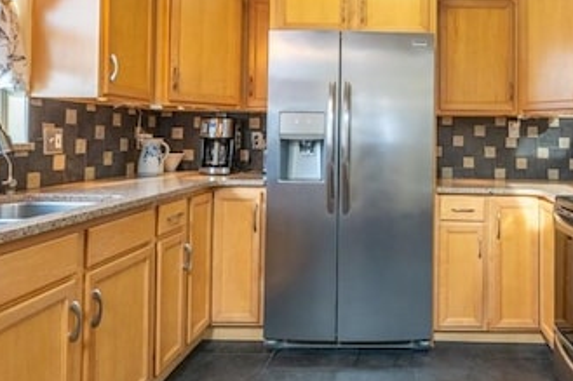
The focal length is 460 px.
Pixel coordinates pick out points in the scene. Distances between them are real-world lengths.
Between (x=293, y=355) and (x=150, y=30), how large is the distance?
1.95 metres

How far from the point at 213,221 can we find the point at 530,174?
209 centimetres

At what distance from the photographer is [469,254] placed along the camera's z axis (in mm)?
2555

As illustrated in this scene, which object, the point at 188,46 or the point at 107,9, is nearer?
the point at 107,9

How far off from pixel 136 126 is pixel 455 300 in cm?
226

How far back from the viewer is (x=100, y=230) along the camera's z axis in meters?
1.80

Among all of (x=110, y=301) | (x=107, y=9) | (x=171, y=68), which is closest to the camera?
(x=110, y=301)

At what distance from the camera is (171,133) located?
3.37 metres

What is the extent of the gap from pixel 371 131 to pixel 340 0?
797mm

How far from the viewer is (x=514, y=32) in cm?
267

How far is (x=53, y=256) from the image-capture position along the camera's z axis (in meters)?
1.58

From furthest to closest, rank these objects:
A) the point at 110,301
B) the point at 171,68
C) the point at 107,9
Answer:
the point at 171,68 → the point at 107,9 → the point at 110,301

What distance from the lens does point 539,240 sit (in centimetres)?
243

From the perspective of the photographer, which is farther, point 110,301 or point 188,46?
point 188,46

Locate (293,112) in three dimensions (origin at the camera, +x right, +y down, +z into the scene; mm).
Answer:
(57, -437, 2566)

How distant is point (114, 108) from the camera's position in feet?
9.66

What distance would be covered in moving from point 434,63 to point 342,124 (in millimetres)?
616

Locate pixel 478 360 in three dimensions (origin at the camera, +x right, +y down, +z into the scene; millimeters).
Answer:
(1046, 920, 2446)

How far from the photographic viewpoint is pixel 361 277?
256 centimetres

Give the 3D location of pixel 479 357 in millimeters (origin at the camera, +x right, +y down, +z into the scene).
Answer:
(1074, 918, 2486)

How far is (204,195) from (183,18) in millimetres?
1031

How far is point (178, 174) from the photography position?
10.2 feet
